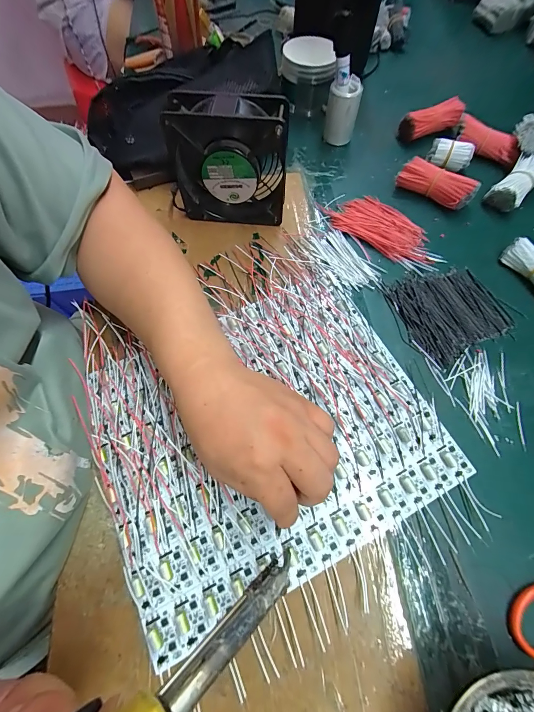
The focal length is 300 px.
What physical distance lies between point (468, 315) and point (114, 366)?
1.214 feet

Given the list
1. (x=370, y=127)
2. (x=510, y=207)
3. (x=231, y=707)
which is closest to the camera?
(x=231, y=707)

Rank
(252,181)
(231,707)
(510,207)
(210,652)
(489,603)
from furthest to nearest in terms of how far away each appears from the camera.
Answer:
(510,207), (252,181), (489,603), (231,707), (210,652)

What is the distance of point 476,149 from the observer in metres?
0.41

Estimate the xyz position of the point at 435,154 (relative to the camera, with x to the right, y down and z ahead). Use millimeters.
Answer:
(223, -267, 403)

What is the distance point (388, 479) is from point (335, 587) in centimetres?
9.3

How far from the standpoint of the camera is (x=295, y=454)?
7.72 inches

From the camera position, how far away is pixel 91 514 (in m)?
0.26

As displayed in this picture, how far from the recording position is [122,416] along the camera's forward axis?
0.28m

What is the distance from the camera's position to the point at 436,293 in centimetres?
33.9

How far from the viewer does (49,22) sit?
925 mm

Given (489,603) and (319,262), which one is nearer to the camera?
(489,603)

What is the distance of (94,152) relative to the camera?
10.65 inches

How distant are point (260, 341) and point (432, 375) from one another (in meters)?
0.18

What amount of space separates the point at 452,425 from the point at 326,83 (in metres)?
0.48

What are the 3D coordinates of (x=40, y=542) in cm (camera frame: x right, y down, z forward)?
(-15.9, 13.1, 21.4)

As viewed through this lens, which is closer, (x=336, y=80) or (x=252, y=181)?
(x=252, y=181)

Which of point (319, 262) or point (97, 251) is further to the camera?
point (319, 262)

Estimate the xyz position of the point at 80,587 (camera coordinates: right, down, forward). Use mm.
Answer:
(-144, 179, 235)

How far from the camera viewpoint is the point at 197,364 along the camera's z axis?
225mm

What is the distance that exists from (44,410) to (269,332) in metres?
0.20

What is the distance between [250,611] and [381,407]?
0.624ft

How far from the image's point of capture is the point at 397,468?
0.875 feet
